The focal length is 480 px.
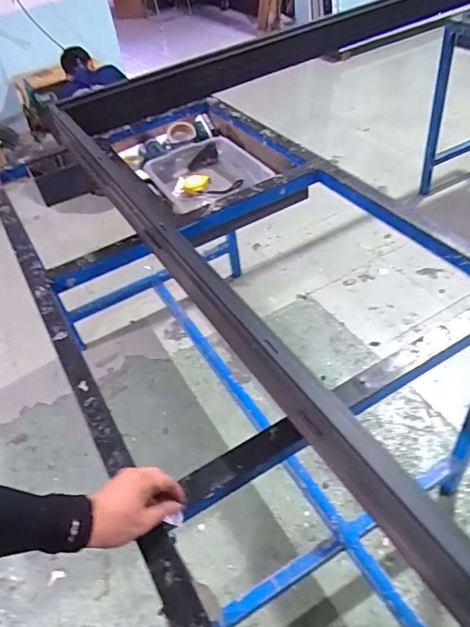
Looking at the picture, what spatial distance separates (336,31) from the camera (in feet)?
6.29

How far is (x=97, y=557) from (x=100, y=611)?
0.14 meters

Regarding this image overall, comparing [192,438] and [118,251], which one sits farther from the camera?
[192,438]

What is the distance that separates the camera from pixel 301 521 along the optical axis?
4.711ft

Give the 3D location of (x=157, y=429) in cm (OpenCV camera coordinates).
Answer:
(-27.4, 41.3, 169.7)

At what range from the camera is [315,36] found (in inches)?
73.81

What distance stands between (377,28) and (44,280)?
181.2 cm

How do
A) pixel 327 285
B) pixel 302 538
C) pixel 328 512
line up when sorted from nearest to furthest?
pixel 328 512
pixel 302 538
pixel 327 285

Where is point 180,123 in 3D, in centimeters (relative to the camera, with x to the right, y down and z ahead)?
(-19.0, -66.0, 165.8)

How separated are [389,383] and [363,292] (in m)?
1.39

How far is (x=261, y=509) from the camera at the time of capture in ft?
4.90

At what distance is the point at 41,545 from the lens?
53.8cm

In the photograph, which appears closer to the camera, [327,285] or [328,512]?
[328,512]

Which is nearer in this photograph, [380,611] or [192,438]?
[380,611]

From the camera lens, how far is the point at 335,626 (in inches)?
48.93

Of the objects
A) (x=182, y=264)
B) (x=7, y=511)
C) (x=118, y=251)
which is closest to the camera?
(x=7, y=511)

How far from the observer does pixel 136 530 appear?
0.58 metres

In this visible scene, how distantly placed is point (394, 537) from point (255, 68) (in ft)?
5.59

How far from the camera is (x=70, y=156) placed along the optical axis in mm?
1517

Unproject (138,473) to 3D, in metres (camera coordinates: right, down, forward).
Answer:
(-0.124, 0.206, 0.615)

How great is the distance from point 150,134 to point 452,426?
141.8cm

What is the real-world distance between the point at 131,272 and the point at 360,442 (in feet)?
6.44

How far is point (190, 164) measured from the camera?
1504 mm
